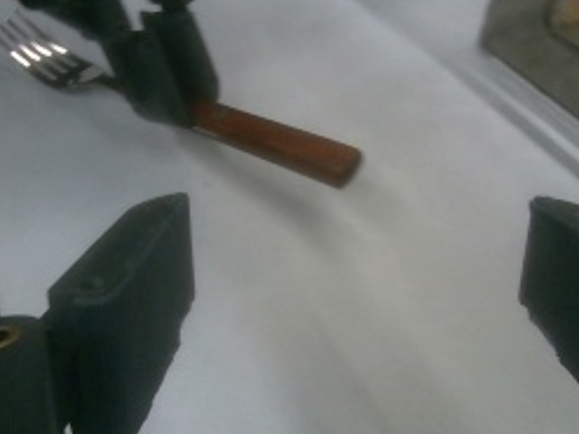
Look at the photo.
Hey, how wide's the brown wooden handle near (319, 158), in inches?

0.6 in.

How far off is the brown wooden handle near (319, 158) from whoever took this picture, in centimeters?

18.5 cm.

